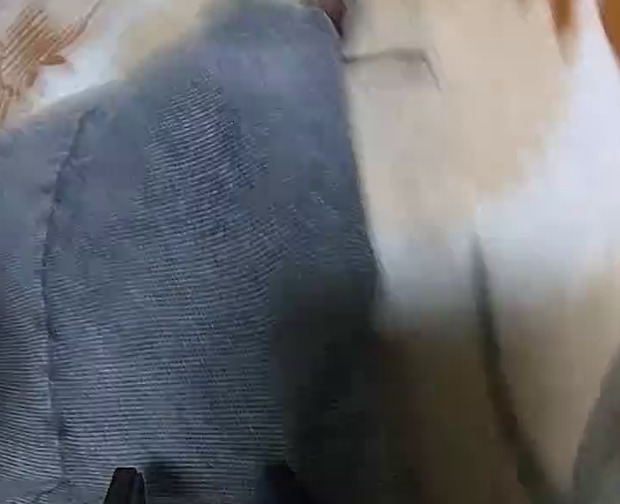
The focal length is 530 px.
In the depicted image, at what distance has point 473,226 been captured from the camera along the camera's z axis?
4.62 inches

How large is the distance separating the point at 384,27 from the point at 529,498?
0.134 meters

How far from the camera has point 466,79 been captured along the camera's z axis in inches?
5.23

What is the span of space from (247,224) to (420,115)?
2.13 inches

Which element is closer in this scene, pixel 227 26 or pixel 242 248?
pixel 242 248

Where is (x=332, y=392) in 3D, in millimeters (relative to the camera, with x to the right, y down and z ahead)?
(5, 31, 114)

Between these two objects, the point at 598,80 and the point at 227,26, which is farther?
the point at 227,26

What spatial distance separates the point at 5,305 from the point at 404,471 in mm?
142

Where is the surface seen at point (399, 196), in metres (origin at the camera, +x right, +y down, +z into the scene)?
(0.022, -0.014, 0.130)

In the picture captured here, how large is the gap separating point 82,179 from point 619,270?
0.512 feet

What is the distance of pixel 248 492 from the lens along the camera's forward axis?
0.109 meters

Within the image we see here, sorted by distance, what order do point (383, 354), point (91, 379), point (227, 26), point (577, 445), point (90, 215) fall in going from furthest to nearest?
point (227, 26) → point (90, 215) → point (91, 379) → point (383, 354) → point (577, 445)

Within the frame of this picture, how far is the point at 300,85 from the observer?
151 millimetres

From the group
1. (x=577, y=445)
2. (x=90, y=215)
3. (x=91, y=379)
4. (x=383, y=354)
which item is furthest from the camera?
(x=90, y=215)

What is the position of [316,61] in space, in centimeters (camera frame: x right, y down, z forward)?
(0.4, -5.7, 15.3)

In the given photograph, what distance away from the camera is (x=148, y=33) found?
0.213 m

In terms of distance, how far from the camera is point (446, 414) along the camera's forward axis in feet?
0.338

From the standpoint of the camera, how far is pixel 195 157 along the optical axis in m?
0.149

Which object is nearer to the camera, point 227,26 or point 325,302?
point 325,302

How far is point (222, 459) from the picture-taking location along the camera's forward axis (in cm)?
11.4

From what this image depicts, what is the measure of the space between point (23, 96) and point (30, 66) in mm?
35

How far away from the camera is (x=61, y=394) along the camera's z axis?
0.138m

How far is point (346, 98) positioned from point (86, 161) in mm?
87
